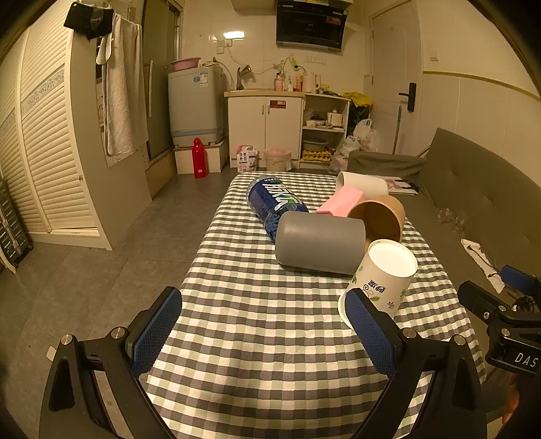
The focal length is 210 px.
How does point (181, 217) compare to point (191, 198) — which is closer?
point (181, 217)

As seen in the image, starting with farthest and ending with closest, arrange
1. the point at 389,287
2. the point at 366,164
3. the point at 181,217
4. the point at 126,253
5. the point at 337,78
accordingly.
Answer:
the point at 337,78 > the point at 181,217 > the point at 366,164 > the point at 126,253 > the point at 389,287

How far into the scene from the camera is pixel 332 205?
0.299 m

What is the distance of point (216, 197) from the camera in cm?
154.8

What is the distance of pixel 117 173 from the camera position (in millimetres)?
1025

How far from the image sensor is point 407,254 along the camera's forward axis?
0.543 feet

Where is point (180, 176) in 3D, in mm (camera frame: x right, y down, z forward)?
(-838, -556, 1946)

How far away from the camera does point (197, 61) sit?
4.790 feet

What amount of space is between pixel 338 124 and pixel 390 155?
103.9cm

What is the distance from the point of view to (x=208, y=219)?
1.305 m

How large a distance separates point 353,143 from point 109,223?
2189 mm

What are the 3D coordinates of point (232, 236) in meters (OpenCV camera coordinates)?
(-0.047, 0.009, 0.317)

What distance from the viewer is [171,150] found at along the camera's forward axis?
71.92 inches

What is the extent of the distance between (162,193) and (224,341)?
5.697ft

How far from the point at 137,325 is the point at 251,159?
6.468 feet

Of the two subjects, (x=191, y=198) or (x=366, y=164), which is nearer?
(x=366, y=164)

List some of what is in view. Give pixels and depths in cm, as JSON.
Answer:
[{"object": "blue bottle", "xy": [276, 201], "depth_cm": 27.7}, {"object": "white cup", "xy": [363, 184], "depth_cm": 35.6}, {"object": "pink box", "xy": [340, 203], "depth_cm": 30.2}, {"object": "brown paper cup", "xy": [379, 216], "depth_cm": 31.4}, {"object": "checked tablecloth", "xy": [257, 324], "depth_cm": 19.7}, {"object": "grey cup", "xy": [320, 247], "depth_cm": 22.6}]

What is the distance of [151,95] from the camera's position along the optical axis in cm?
127.2
